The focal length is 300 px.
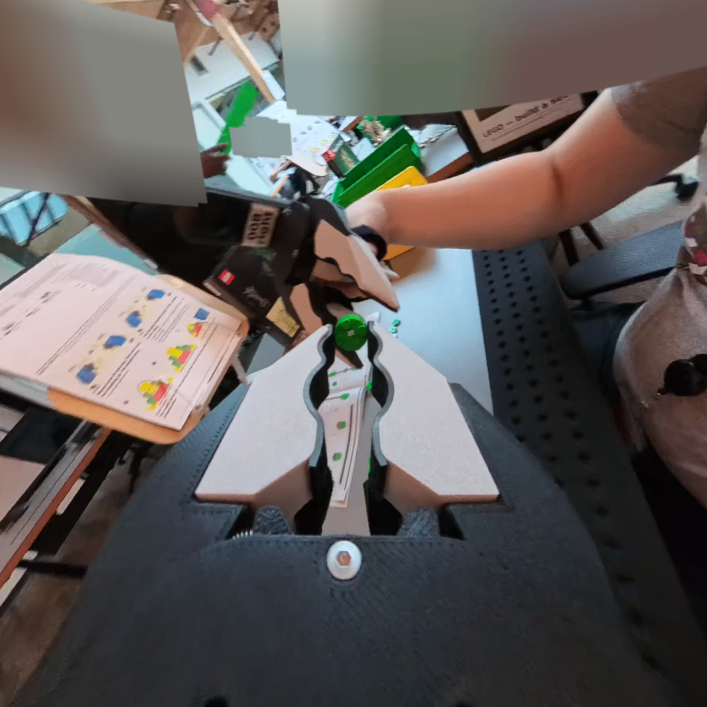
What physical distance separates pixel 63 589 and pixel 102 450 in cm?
203.0

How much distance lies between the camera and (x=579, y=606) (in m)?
0.048

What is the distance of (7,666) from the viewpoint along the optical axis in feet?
7.225

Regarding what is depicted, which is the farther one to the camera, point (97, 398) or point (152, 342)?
point (152, 342)

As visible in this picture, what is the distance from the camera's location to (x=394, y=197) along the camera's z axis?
331 millimetres

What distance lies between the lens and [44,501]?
127.9 centimetres

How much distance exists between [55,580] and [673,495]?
4.090 m

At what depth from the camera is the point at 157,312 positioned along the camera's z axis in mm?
621

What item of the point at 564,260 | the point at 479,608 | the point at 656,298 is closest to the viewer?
the point at 479,608

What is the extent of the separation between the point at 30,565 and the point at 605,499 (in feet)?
7.002

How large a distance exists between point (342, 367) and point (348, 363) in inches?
14.97

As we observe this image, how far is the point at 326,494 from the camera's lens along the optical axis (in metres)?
0.435

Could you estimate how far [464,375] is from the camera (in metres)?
0.415

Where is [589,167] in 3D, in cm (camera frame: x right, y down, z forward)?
(24.1, -19.0, 30.3)

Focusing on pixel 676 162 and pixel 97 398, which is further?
pixel 97 398

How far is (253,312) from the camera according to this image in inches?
26.98

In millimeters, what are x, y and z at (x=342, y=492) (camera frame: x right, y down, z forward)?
(-16, 198, 423)
